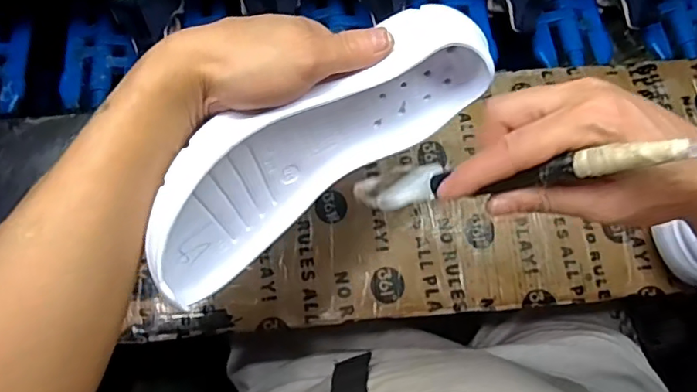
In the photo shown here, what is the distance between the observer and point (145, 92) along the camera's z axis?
0.284m

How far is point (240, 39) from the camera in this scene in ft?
0.974

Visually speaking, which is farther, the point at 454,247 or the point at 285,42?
the point at 454,247

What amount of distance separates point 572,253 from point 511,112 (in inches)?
12.09

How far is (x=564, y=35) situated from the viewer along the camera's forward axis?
66.5 centimetres

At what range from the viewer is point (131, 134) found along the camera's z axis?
0.922 ft

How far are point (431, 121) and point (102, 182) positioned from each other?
214 mm

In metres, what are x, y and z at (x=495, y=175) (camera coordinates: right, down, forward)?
(0.078, -0.011, 0.296)

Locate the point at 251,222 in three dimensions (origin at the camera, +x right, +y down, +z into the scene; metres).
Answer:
(-0.064, 0.017, 0.373)

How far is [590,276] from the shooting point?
0.557 m

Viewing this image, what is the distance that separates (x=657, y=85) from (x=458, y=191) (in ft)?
1.389

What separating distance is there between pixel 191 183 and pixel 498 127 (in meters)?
0.174

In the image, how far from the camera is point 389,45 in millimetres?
330

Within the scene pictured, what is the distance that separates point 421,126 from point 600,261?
288 mm

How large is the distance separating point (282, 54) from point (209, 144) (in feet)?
0.216

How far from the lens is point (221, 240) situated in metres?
0.363

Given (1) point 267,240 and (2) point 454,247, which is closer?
(1) point 267,240

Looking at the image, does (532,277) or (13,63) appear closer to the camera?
(532,277)

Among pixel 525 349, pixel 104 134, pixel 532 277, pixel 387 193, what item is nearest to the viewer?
pixel 104 134

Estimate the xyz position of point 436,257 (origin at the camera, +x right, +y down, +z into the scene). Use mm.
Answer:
(86, 60, 556)

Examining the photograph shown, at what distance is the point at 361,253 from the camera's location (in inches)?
21.82

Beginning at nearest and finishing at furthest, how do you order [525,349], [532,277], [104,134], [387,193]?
[104,134]
[387,193]
[532,277]
[525,349]

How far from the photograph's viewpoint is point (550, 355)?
63.5 centimetres
